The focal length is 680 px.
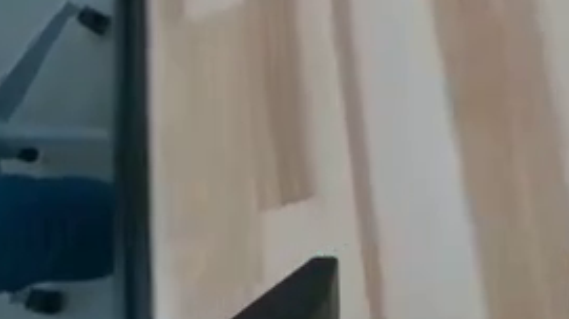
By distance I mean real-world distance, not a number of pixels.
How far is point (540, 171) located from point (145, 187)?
179 millimetres

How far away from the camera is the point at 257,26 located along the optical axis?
1.036 ft

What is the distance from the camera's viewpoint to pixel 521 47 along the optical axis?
24.9 cm

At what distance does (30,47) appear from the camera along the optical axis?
1.584 meters

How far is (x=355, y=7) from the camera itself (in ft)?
0.957

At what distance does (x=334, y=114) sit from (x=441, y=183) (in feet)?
0.186

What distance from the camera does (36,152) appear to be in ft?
5.020

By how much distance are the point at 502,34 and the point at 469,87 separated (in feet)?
0.080

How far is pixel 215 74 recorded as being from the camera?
320 millimetres

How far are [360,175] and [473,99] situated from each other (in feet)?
0.177

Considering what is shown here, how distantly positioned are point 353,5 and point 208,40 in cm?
7.5

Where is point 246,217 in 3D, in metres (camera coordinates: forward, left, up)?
(0.292, 0.015, -0.024)

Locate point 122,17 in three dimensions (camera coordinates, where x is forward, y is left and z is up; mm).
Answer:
(359, 81, 72)

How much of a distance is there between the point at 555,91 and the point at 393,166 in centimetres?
6.8

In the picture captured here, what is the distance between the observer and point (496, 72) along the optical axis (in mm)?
251

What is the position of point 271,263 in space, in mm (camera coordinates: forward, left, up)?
(279, 4, -42)

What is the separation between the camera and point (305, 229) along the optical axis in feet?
0.903

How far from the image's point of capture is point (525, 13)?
0.251 meters
